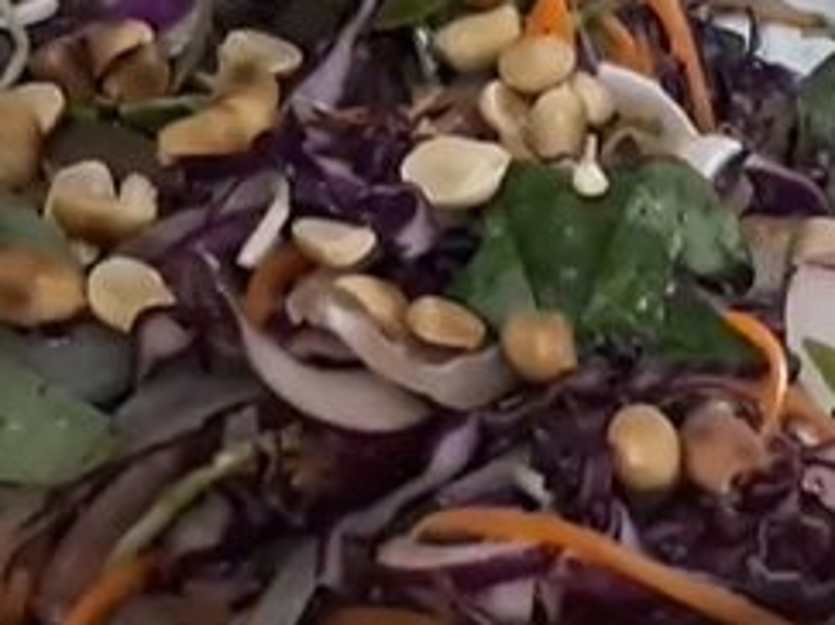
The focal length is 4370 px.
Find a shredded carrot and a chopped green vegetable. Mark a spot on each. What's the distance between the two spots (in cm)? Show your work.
Shredded carrot: pixel (688, 599), depth ≈ 59.4 cm
Chopped green vegetable: pixel (613, 259), depth ≈ 64.0 cm
Gap across the image ≈ 4.6 cm
Depth gap = 64.0 - 59.4 = 4.6 cm
Straight-line distance = sqrt(gap across the image^2 + depth gap^2) = sqrt(4.6^2 + 4.6^2) = 6.5 cm
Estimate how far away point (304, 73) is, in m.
0.676
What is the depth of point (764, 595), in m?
0.595
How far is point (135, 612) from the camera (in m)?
0.614
